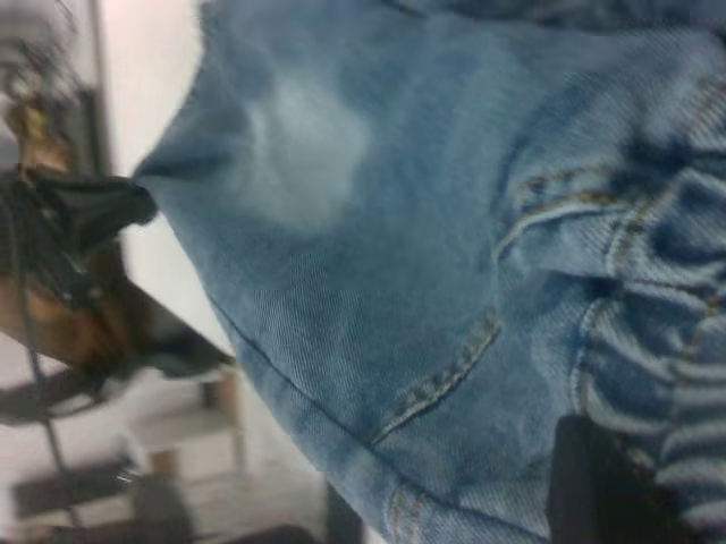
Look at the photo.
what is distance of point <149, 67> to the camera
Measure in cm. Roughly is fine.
71 centimeters

